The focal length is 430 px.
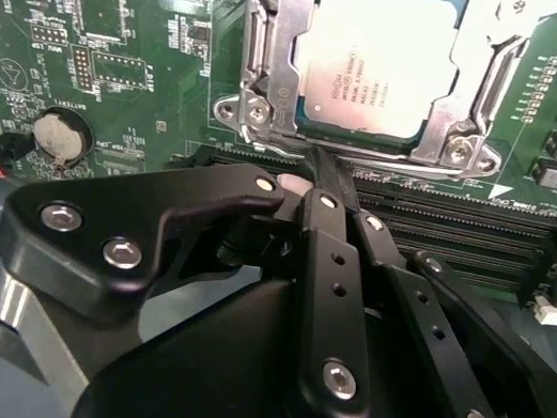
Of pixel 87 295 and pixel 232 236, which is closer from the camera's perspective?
pixel 87 295

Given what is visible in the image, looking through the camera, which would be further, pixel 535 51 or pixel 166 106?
pixel 166 106

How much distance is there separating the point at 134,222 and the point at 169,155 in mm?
95

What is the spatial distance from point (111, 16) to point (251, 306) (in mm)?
116

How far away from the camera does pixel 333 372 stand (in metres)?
0.07

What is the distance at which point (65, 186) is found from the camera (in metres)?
0.08

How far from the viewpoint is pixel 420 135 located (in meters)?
0.14

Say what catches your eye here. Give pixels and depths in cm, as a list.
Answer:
- round coin cell battery [62, 134]: 16.7 cm

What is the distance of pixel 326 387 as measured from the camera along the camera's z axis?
62mm

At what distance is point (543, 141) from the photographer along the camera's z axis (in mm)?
138

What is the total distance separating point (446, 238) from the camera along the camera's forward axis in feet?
0.54

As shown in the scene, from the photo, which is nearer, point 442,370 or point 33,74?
point 442,370

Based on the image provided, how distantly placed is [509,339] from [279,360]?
62 millimetres

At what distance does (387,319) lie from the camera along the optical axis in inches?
3.71

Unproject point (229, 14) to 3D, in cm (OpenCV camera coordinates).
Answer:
(-1.6, -6.3, 13.4)

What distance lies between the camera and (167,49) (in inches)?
5.72

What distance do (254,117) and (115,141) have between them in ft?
0.20

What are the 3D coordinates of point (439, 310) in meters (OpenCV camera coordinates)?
(0.036, 0.023, 0.094)
